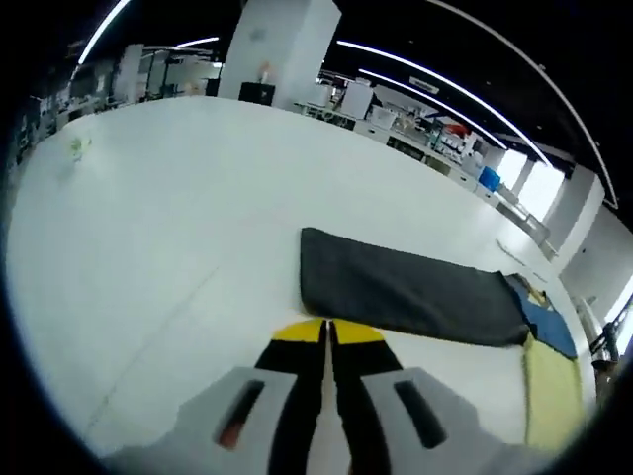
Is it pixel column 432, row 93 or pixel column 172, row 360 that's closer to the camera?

Of pixel column 432, row 93 and pixel column 172, row 360, nearest the camera position is pixel column 172, row 360.

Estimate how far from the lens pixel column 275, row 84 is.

The estimated depth of pixel column 275, row 84 from the camera is 192.9 centimetres.

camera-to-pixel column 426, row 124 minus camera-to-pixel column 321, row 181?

The additional distance from the camera to pixel column 426, row 124, beyond pixel column 321, row 181, is 494.9 centimetres.

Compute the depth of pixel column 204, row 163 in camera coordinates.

The distance between the camera and pixel column 204, row 163 comes out to 24.7 centimetres.

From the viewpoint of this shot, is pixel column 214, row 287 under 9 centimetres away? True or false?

False

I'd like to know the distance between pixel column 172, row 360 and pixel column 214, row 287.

A string stretched from pixel column 172, row 360 to pixel column 214, row 287 would measure 5.8 centimetres.

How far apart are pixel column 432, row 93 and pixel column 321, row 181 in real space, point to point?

From pixel column 432, row 93 to pixel column 321, row 181 it is 683.0 centimetres.

